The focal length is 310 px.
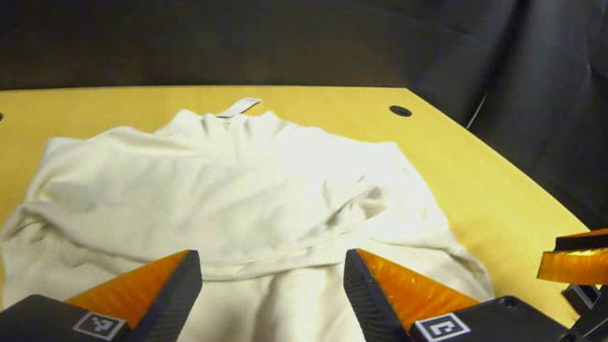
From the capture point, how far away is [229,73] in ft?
1.784

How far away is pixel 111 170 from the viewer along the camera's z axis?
31.5 centimetres

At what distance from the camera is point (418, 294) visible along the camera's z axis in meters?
0.102

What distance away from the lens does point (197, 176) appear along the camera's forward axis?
35.1 centimetres

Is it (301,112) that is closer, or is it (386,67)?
(301,112)

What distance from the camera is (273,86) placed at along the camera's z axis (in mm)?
625

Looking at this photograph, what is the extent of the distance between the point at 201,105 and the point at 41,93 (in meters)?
0.359

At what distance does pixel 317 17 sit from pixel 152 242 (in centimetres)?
50.8

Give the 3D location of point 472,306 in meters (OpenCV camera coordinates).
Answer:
(0.057, 0.054, 0.080)

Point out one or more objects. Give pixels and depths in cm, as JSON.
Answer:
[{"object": "small tag", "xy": [238, 106], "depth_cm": 52.4}]

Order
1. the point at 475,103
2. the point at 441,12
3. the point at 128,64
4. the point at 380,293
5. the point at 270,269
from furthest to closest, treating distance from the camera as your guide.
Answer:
the point at 475,103
the point at 441,12
the point at 128,64
the point at 270,269
the point at 380,293

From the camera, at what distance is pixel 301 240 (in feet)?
0.977

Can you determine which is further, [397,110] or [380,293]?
[397,110]

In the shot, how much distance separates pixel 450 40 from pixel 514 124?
448 mm

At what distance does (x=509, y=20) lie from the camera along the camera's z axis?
0.694 meters

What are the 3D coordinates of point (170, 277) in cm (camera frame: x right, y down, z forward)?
(-5.5, 5.4, 11.4)

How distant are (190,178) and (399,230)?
0.253 m

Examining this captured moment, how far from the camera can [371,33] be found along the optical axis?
0.579 m
